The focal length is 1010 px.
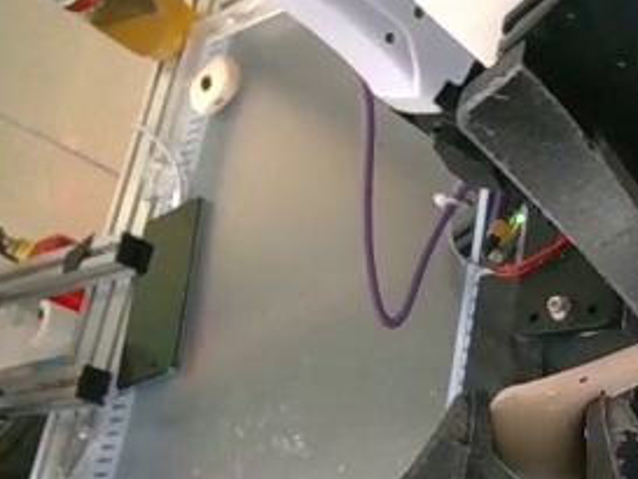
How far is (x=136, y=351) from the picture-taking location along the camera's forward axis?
34.32 inches

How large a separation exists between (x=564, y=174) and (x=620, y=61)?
0.03 m

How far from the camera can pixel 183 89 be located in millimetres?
1023

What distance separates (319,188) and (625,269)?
609 mm

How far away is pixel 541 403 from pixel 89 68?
5.920 feet

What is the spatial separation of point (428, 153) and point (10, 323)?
528 mm

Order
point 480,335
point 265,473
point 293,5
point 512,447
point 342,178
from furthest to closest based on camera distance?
1. point 342,178
2. point 265,473
3. point 480,335
4. point 293,5
5. point 512,447

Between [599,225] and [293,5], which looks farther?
[293,5]

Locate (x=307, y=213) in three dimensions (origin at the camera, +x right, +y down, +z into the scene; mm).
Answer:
(-5, -19, 795)

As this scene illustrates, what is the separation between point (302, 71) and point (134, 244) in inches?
8.26

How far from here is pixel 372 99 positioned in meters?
0.77

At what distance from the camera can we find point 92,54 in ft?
6.10

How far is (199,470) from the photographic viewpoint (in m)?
0.76

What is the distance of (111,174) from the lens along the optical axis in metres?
1.99

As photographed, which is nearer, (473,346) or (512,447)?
(512,447)

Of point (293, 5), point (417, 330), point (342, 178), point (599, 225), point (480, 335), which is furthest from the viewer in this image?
point (342, 178)

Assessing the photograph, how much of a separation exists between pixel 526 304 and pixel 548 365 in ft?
0.14

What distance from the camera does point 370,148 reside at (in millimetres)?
771

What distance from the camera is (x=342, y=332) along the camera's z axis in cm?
70.6

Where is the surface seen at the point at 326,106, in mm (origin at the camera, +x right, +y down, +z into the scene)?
(10, -107, 839)

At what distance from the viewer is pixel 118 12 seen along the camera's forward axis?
1029 mm

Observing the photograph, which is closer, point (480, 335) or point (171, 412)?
point (480, 335)

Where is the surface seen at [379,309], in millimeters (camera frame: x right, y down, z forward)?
(43, 48, 689)
